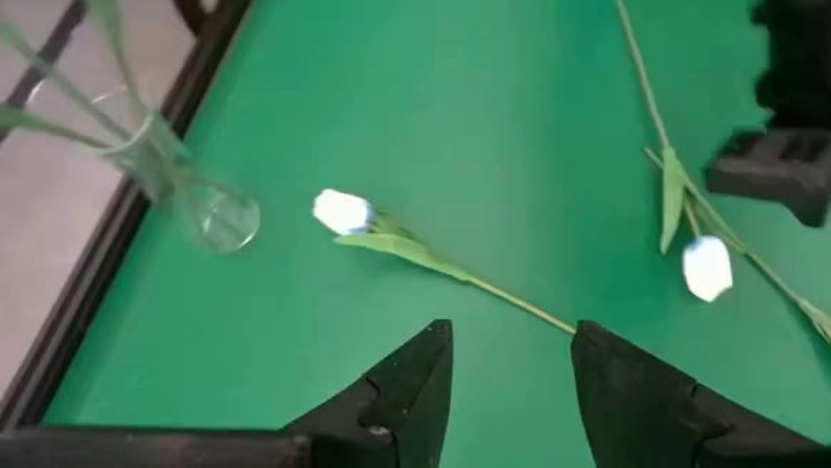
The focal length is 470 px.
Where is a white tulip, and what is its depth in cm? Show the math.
Location: (707, 262)
Endpoints: (702, 236), (712, 301)
Apparent size = sqrt((712 - 702)**2 + (301 - 236)**2) = 66 px
Real size ~ 5.4 cm
Depth = focal length * real size / apparent size = 470 * 5.4 / 66 = 38.5 cm
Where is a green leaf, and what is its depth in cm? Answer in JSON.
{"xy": [672, 172], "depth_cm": 41.1}
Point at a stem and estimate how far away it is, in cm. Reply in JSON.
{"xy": [478, 282], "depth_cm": 38.7}
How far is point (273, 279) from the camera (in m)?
0.39
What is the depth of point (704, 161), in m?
0.44
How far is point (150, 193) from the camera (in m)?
0.32
